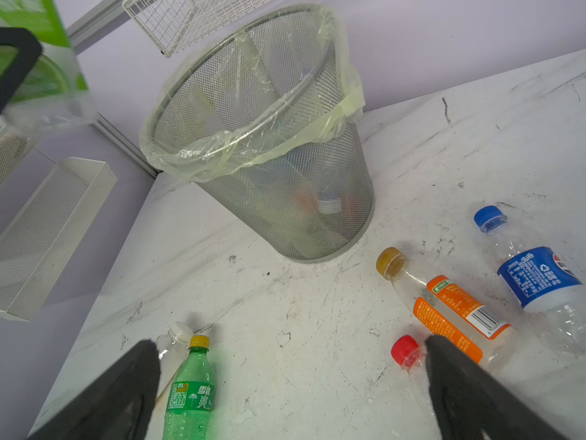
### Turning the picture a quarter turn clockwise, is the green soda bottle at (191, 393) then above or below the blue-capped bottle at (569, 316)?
Above.

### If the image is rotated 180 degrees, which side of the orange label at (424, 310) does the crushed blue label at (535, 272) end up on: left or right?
Left.

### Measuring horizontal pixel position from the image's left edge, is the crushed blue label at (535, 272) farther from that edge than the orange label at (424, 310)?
Yes.

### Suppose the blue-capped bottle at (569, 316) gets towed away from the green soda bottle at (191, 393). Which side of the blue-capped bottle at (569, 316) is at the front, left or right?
Right.

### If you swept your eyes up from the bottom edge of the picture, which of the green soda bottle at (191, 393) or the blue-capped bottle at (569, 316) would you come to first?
The green soda bottle.

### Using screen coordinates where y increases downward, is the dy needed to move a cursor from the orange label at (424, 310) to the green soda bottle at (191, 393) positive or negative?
Positive.

